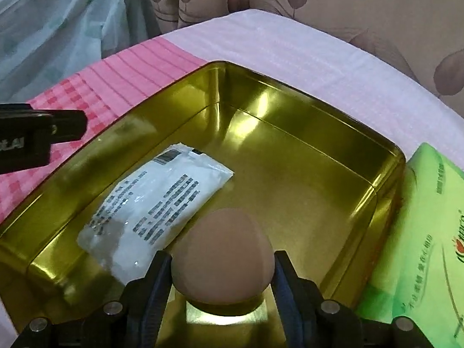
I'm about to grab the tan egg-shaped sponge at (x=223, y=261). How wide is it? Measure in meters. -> 0.043 m or so.
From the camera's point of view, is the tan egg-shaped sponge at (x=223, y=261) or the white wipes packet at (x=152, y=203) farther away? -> My answer is the white wipes packet.
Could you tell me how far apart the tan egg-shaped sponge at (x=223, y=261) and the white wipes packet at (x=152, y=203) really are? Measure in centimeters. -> The distance is about 7.8 cm.
